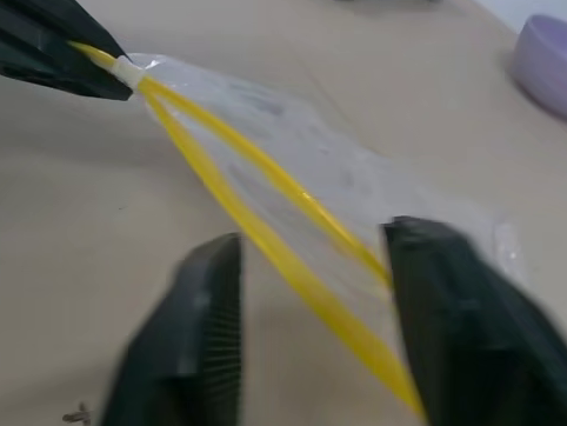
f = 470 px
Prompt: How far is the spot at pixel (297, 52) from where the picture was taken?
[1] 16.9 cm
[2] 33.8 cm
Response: 2

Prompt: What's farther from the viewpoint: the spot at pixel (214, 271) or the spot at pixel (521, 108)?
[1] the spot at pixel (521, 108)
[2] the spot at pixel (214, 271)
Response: 1

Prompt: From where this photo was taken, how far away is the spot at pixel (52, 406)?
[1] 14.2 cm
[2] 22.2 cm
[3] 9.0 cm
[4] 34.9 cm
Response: 1

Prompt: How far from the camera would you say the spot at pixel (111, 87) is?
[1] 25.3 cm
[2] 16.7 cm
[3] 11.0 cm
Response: 2

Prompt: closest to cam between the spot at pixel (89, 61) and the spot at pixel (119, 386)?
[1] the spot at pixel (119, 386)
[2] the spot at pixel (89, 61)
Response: 1

